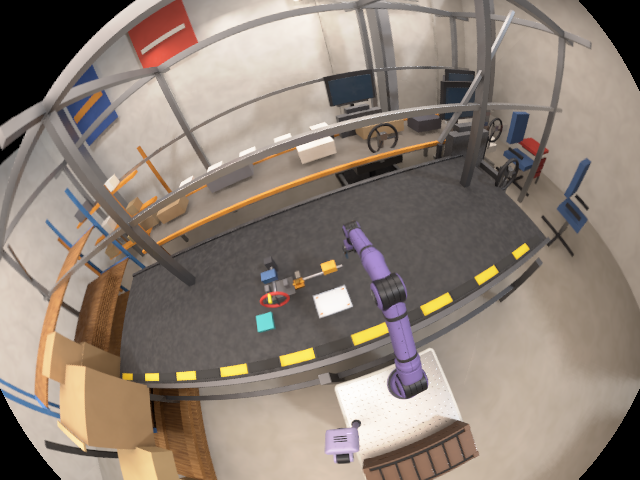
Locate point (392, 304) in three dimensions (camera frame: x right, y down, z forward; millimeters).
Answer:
(231, 206, 630)

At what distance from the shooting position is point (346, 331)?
120.9 centimetres

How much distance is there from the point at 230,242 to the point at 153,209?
0.902 metres

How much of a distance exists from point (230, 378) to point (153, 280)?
154.9cm

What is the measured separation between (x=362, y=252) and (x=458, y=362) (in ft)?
5.839

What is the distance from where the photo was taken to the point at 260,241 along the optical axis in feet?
6.007

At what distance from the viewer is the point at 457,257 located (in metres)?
1.316

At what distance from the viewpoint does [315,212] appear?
6.236 feet

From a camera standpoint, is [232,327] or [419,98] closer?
[232,327]

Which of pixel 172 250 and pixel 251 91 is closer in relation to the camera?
pixel 251 91

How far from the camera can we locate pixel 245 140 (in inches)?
150.93

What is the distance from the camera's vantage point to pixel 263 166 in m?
2.797

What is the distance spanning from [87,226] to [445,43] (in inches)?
389.56

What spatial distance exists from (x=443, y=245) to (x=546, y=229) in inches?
105.01

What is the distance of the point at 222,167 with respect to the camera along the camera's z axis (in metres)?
1.060

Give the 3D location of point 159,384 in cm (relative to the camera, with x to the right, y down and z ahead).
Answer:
(-131.4, 118.3, 109.6)

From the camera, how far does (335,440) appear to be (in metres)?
0.388

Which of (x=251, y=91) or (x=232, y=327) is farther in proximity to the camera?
(x=251, y=91)

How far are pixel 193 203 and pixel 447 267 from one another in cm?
316.0

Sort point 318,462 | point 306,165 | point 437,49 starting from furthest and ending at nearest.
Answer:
point 437,49, point 306,165, point 318,462

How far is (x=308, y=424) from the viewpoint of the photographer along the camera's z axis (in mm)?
1466

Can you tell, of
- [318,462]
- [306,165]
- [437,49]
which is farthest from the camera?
[437,49]

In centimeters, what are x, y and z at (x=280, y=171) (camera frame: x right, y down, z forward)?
(-50.5, -87.6, 259.2)
